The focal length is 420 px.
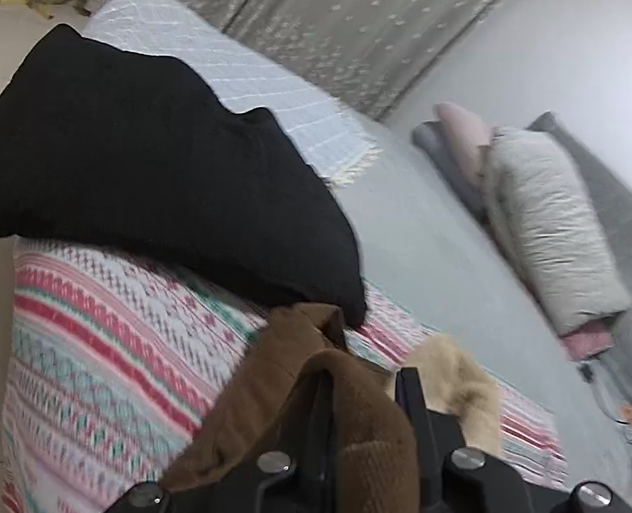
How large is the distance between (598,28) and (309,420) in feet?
9.659

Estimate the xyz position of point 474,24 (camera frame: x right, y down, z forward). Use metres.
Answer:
(1.098, -1.722, 2.552)

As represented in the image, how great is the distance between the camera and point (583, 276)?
1363 mm

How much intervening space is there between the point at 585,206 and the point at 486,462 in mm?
1832

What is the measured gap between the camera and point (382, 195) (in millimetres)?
1070

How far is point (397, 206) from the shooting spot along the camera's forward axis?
1.108 metres

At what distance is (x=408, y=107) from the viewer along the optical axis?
293.3cm

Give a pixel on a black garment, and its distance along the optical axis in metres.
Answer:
(144, 186), 0.408 metres

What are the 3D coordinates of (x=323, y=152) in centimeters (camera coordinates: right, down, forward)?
(1.5, -25.9, 101.5)

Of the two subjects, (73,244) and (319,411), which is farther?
(73,244)

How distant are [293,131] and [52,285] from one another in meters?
0.753

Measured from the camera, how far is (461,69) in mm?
2663

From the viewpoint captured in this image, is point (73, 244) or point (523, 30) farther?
point (523, 30)

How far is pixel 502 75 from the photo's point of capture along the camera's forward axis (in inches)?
94.73

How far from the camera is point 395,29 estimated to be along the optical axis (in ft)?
8.030

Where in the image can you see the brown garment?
(288, 383)

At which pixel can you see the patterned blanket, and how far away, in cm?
[111,336], 32.9 cm

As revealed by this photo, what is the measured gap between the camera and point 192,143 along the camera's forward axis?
1.533 ft

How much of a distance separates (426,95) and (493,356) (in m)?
2.484

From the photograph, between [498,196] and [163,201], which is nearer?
[163,201]
